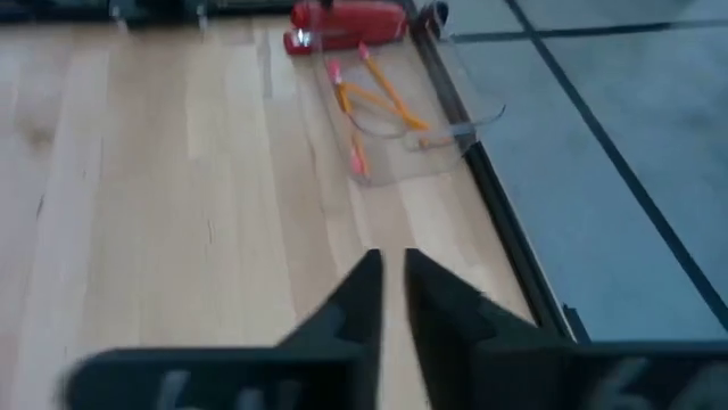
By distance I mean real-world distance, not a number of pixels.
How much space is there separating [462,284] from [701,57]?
2906 millimetres

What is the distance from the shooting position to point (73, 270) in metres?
0.36

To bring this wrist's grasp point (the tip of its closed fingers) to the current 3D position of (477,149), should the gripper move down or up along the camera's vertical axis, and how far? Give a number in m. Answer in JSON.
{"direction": "up", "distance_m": 0.089}

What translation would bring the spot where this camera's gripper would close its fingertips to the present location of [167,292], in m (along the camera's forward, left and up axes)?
(0.249, 0.200, -0.067)

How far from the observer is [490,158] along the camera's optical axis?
0.46 meters

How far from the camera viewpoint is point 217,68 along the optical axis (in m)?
0.51

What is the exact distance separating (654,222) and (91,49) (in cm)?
189.4

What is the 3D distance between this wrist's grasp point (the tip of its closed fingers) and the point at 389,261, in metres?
0.30

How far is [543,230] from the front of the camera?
4.673 ft

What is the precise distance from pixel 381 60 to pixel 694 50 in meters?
2.54

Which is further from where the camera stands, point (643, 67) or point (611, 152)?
point (643, 67)

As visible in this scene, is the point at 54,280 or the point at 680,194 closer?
the point at 54,280

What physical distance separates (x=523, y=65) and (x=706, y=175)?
38.06 inches

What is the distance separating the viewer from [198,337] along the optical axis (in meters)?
0.34

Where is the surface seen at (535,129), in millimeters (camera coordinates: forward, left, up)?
(1678, -787, 341)

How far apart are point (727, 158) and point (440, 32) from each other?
1981 mm

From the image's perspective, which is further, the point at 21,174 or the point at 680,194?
the point at 680,194

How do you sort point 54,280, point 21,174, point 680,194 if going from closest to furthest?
point 54,280 < point 21,174 < point 680,194

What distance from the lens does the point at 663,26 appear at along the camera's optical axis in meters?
2.21

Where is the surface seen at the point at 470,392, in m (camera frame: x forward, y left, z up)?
(0.064, -0.019, -0.033)

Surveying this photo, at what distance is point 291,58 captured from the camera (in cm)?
53.2

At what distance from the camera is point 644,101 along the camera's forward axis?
1863 millimetres

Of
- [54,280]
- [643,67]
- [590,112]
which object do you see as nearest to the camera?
[54,280]

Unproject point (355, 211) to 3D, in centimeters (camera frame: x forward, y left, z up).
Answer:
(42.6, 0.8, -0.8)

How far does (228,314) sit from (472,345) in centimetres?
33.8

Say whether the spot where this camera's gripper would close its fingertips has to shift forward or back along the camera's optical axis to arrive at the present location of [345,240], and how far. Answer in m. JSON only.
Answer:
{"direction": "forward", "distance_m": 0.298}

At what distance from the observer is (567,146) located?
1654 millimetres
